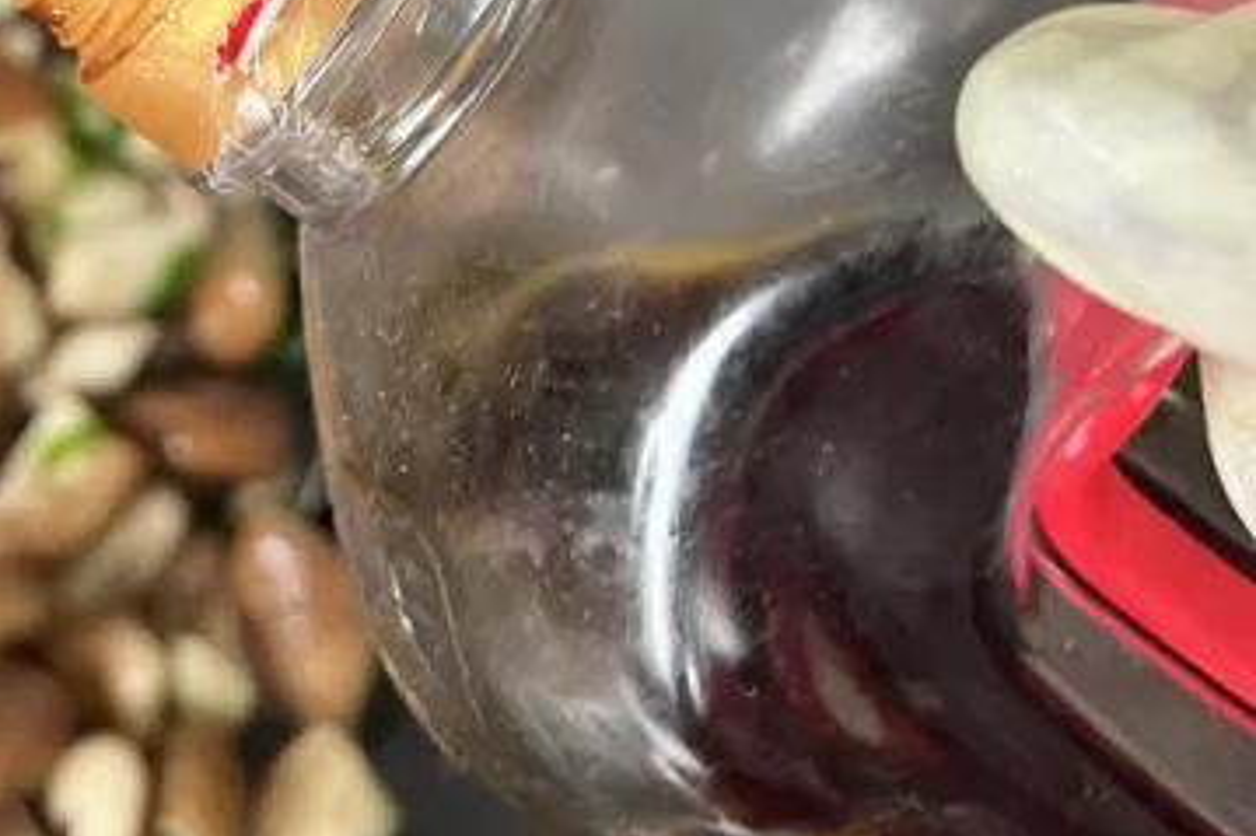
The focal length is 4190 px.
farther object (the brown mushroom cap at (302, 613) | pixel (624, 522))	The brown mushroom cap at (302, 613)
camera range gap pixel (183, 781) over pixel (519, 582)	8 centimeters
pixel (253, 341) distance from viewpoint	59 centimeters
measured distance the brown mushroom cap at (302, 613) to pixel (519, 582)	9 centimeters
